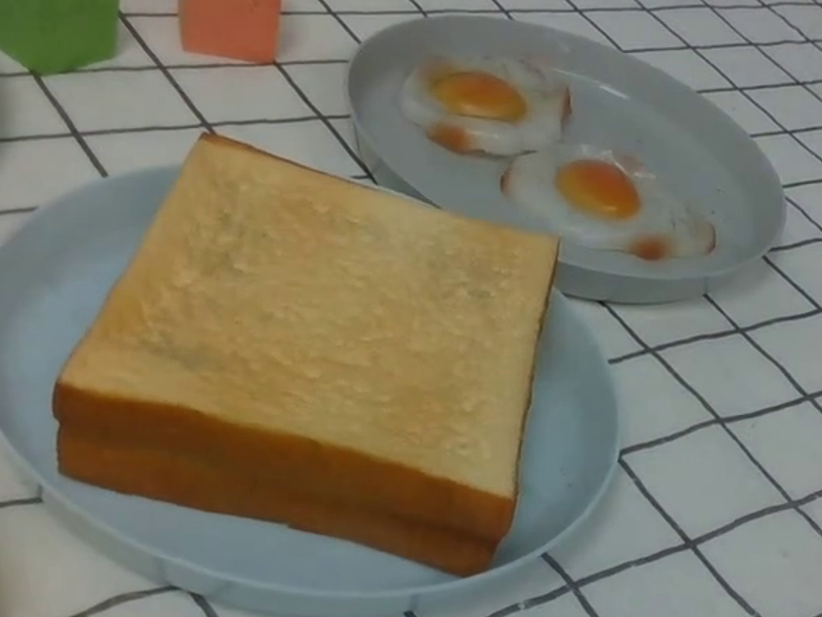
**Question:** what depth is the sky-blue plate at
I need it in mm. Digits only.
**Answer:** 371

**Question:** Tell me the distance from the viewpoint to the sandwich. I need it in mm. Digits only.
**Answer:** 349

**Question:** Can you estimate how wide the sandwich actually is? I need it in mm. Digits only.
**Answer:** 120

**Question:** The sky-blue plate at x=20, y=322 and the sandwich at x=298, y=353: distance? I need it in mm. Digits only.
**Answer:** 90

